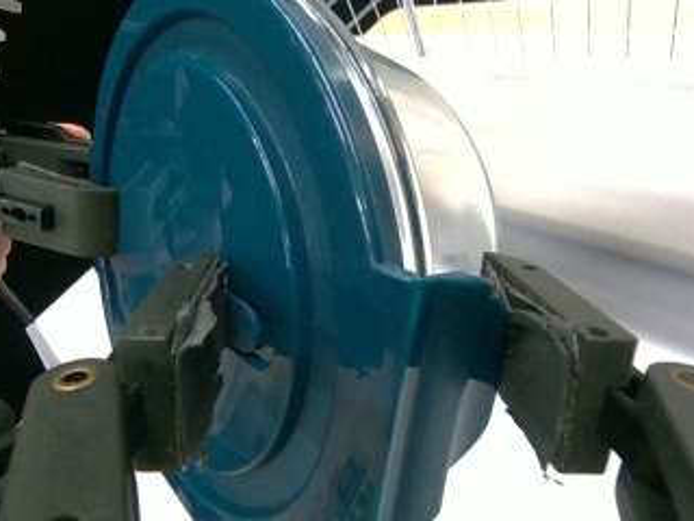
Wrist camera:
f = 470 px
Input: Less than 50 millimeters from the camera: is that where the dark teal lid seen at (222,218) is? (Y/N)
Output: N
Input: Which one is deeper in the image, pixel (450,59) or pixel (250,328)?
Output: pixel (450,59)
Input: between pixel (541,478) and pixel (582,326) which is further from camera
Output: pixel (541,478)
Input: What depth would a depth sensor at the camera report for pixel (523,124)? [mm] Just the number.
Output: 347
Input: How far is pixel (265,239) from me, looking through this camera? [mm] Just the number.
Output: 88
